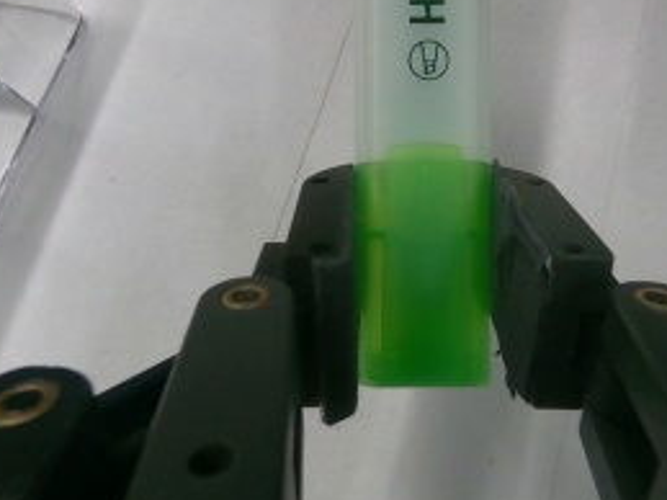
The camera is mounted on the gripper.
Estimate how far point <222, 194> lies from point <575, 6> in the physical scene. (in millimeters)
128 millimeters
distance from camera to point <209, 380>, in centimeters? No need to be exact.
6 centimeters
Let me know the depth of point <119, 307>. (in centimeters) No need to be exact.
18 centimeters
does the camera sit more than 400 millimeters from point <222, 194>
no
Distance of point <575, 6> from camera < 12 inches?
yes
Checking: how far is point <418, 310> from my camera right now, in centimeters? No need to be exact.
9 centimeters
